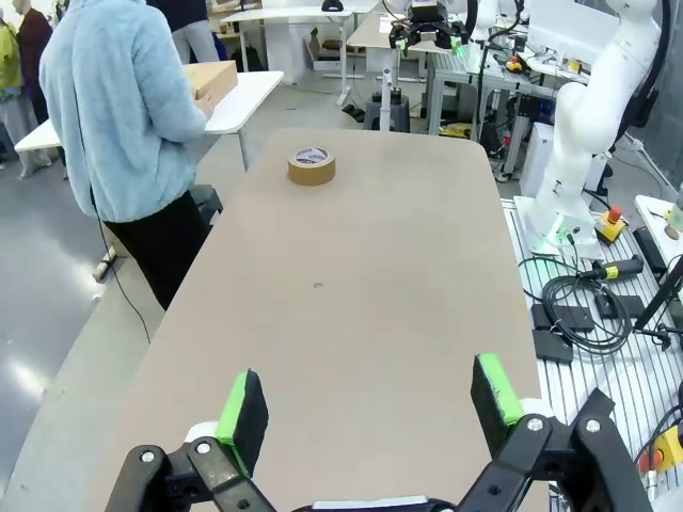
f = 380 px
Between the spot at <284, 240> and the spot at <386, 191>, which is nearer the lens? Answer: The spot at <284, 240>
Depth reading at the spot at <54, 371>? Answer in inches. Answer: 55.4 in
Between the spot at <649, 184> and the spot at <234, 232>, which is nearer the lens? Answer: The spot at <234, 232>
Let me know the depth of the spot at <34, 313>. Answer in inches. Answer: 64.1 in
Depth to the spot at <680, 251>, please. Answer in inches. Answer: 31.9 in
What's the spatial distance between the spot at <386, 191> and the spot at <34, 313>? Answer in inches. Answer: 79.8 in
